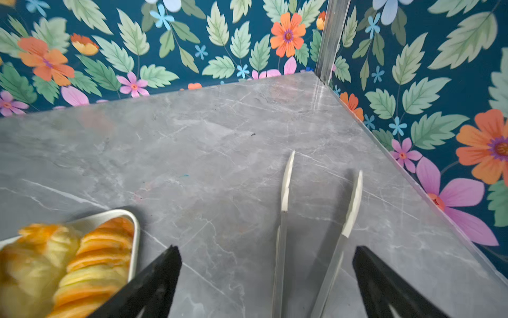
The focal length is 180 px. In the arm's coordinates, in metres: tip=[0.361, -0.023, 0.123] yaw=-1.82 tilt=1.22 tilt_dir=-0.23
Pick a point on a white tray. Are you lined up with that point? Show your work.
White tray: at (85, 224)
Where the gripper would land if lowered straight down: (268, 290)
Offset right in the image ≈ -0.211 m
Offset up in the image ≈ 0.058 m
Image right, in the arm's axes = (cos(yaw), sin(yaw)) = (cos(-1.82), sin(-1.82)) = (-0.247, -0.969)
Image up, in the arm's axes = (-sin(yaw), cos(yaw)) = (0.969, -0.247)
Move = offset right · image right + offset up · image up = -0.211 · (-0.247, -0.969) + 0.058 · (0.969, -0.247) = (0.108, 0.190) m
New position = tip + move = (0.361, -0.023) + (0.108, 0.190) = (0.469, 0.167) m
Distance to move = √(0.108² + 0.190²) = 0.219 m
Lined up (within 0.02 m)? 0.219 ≥ 0.02, so no
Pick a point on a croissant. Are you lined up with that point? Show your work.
Croissant: at (98, 268)
Where the gripper would land if lowered straight down: (268, 290)
Offset right in the image ≈ -0.157 m
Offset up in the image ≈ 0.013 m
Image right, in the arm's axes = (cos(yaw), sin(yaw)) = (cos(-1.82), sin(-1.82)) = (-0.247, -0.969)
Image up, in the arm's axes = (-sin(yaw), cos(yaw)) = (0.969, -0.247)
Move = offset right · image right + offset up · image up = -0.157 · (-0.247, -0.969) + 0.013 · (0.969, -0.247) = (0.051, 0.149) m
New position = tip + move = (0.361, -0.023) + (0.051, 0.149) = (0.412, 0.126) m
Distance to move = √(0.051² + 0.149²) = 0.157 m
Lined up (within 0.02 m)? 0.157 ≥ 0.02, so no
